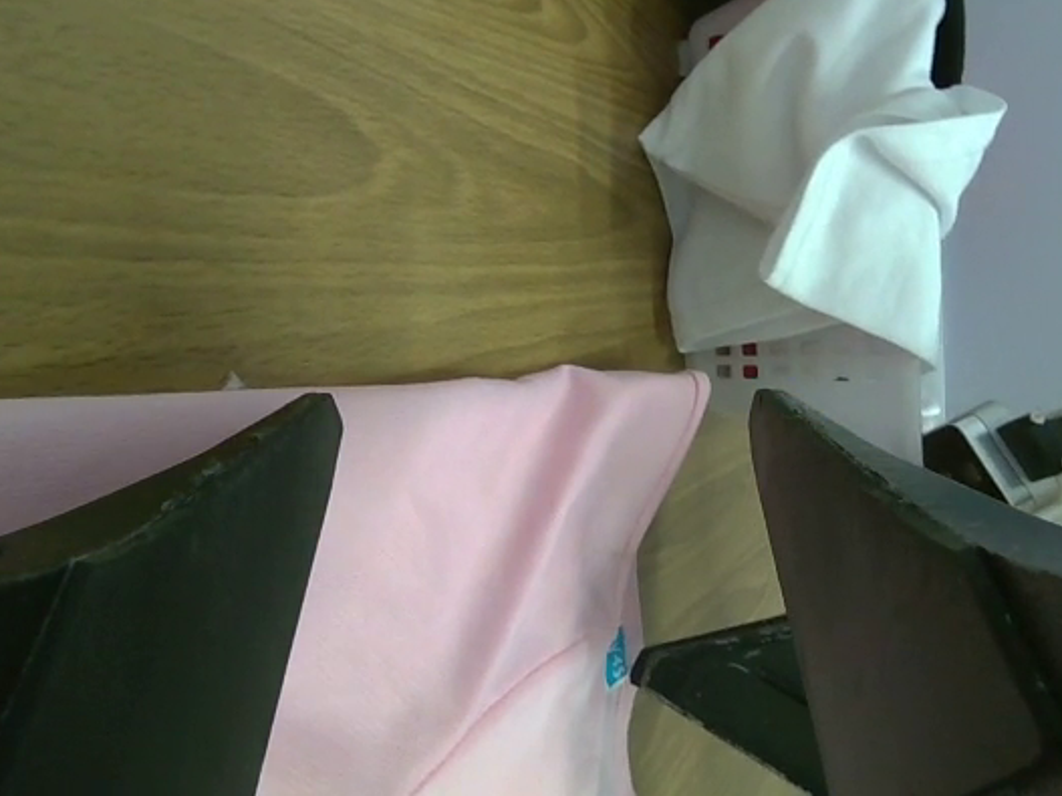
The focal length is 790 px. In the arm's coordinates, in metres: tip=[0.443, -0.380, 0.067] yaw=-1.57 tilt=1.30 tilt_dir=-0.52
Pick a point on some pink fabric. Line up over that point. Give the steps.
Pink fabric: pixel (472, 593)
Where the gripper would land: (321, 397)
Gap right in the picture ~ 0.048 m
Gap up in the picture ~ -0.052 m
Picture right, in the arm's axes = (cos(yaw), sin(yaw)) = (cos(-1.57), sin(-1.57)) = (0.001, -1.000)
Picture up, in the arm's axes = (-sin(yaw), cos(yaw)) = (1.000, 0.001)
Move = gap right * picture right + gap up * picture up = 0.048 * (0.001, -1.000) + (-0.052) * (1.000, 0.001) = (-0.052, -0.048) m
Target = tip + move = (0.443, -0.380) + (-0.052, -0.048) = (0.391, -0.428) m
Distance to move = sqrt((-0.052)**2 + (-0.048)**2) = 0.071 m
Lined up before the move (within 0.02 m)? 0.071 >= 0.02, so no
